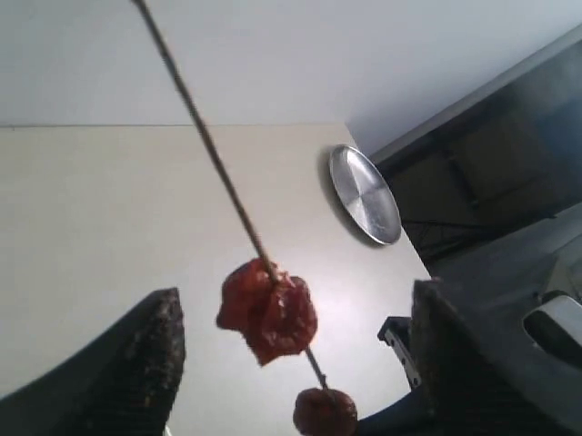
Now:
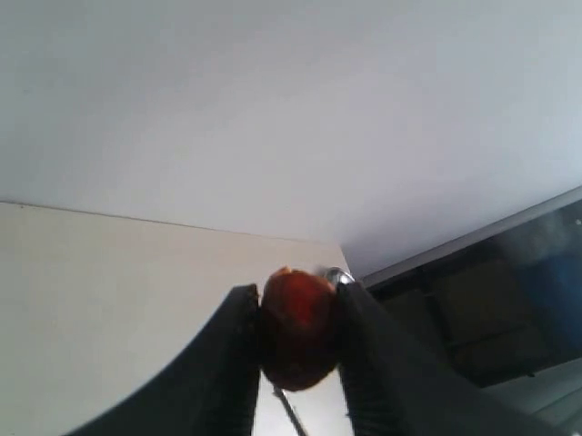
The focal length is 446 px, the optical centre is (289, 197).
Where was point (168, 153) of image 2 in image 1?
[139, 52]
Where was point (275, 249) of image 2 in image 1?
[276, 135]
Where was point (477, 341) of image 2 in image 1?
[500, 195]
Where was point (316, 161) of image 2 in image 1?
[297, 35]
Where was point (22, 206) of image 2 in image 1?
[15, 129]
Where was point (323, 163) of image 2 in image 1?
[304, 36]
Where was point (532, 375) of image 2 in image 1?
[553, 217]
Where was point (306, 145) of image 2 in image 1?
[282, 19]
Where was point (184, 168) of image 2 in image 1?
[160, 65]
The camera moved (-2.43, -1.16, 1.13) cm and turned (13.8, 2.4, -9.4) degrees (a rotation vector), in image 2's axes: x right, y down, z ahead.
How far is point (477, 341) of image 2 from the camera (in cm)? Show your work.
In image 1: (500, 195)
Lens distortion: small
Corrected for the turn = (500, 195) rotated by (-13.8, -2.4, 9.4) degrees = (474, 337)
Disparity in y = 337 - 341 = -4 px, too small to triangulate
Depth ≈ 322.8 cm
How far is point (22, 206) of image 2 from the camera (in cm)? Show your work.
In image 1: (15, 129)
Lens distortion: small
Corrected for the turn = (15, 129) rotated by (-13.8, -2.4, 9.4) degrees = (1, 191)
Disparity in x = 1 - 22 = -21 px
Pixels from centre = 1 - 289 = -288 px
Depth = (focal length · move right - pixels from centre · move ahead) / disparity = (446 · (-2.43) - (-288) · 1.13) / (-21) = (-1083.78 - (-325.44)) / (-21) = -758.34 / (-21) = 36.1 cm
